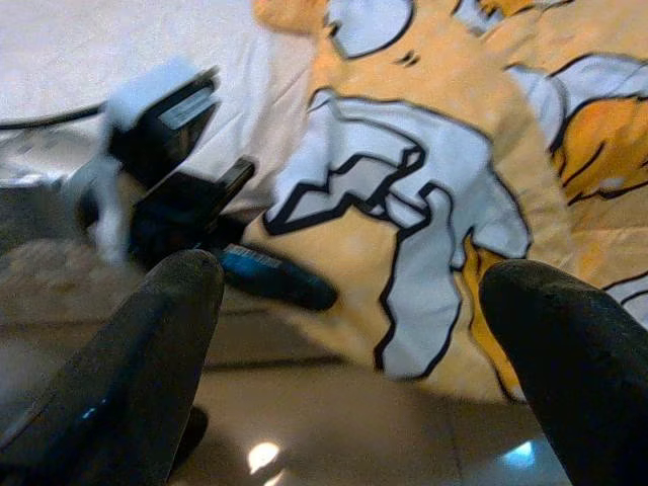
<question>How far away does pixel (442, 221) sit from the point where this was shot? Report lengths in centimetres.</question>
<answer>About 25.3 cm.</answer>
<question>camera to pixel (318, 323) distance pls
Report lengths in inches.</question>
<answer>I'd estimate 8.7 in.</answer>
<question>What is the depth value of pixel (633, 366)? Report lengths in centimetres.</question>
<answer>About 6.0 cm.</answer>
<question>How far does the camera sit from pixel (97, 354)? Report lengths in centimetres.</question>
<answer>The depth is 6.3 cm.</answer>
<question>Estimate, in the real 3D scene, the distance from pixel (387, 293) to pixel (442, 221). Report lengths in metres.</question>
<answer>Roughly 0.062 m.</answer>
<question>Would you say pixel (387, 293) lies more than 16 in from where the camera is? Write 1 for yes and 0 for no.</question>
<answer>0</answer>
